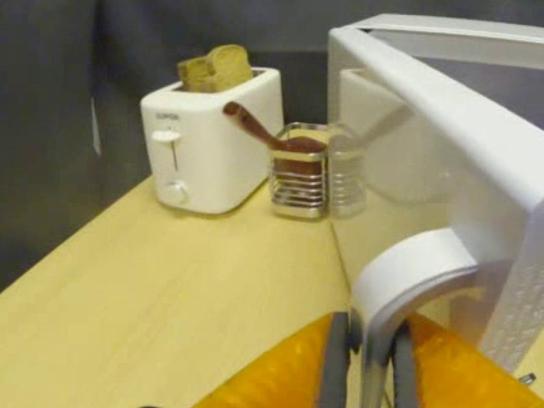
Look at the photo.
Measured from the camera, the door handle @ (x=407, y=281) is 118mm away.
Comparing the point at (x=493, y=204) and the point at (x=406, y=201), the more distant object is the point at (x=406, y=201).
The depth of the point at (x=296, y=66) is 787mm.
